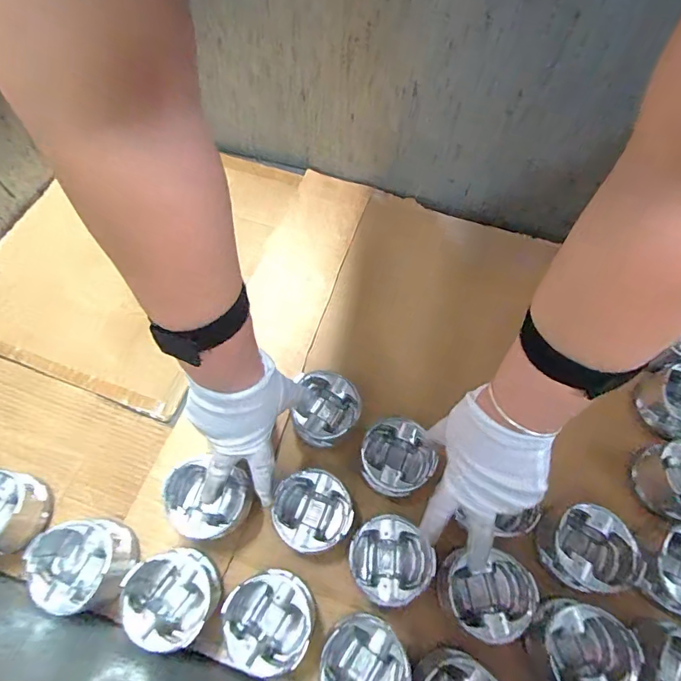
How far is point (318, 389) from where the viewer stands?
1.829 ft

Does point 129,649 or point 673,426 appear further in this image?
point 673,426

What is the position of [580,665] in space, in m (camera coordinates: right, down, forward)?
(0.246, 0.333, 0.444)

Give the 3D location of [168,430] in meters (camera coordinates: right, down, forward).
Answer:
(-0.220, 0.115, 0.554)

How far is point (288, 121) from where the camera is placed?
2.289 ft

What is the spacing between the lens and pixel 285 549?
50.6 centimetres

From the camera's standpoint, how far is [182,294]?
296mm

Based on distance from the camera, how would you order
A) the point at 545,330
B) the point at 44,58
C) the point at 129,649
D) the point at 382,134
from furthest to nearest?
the point at 382,134
the point at 129,649
the point at 545,330
the point at 44,58

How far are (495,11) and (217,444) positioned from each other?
1.799 feet

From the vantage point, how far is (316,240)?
2.344ft

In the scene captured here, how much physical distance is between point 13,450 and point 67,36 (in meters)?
0.549

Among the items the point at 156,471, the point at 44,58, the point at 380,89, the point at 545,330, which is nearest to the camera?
the point at 44,58

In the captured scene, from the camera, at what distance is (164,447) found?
21.37 inches

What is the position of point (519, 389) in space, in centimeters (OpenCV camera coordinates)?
(13.5, 3.7, 32.8)

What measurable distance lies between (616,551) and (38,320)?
0.812 metres

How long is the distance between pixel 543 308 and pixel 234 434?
0.285m

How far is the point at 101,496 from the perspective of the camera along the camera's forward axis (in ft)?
1.716

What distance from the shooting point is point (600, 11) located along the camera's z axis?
44.4cm

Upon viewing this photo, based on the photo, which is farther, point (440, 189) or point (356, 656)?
point (440, 189)

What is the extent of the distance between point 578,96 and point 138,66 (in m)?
0.515

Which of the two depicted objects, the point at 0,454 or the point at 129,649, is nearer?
the point at 129,649

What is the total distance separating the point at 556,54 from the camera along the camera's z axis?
19.38 inches
